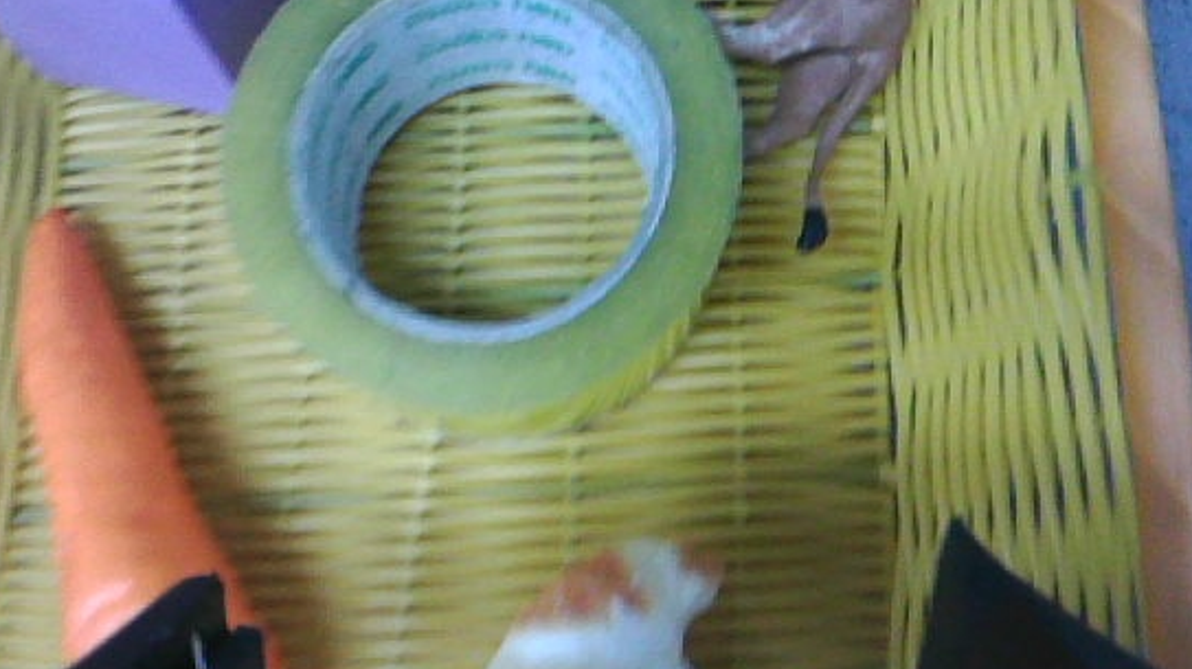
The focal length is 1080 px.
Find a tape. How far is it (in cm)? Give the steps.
Pixel: (455, 3)
Opposite edges: (250, 54), (713, 266)
Apparent span = √((713 − 250)² + (266 − 54)²) = 509 px
Real span ≈ 11.2 cm
Depth = focal length × real span / apparent span = 1080 × 11.2 / 509 = 23.8 cm
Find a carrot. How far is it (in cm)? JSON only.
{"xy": [135, 536], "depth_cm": 22.7}
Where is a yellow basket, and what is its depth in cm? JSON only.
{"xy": [885, 387], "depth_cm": 26.5}
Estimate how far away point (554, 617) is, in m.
0.218
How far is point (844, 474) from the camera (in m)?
0.260
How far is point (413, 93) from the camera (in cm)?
27.4
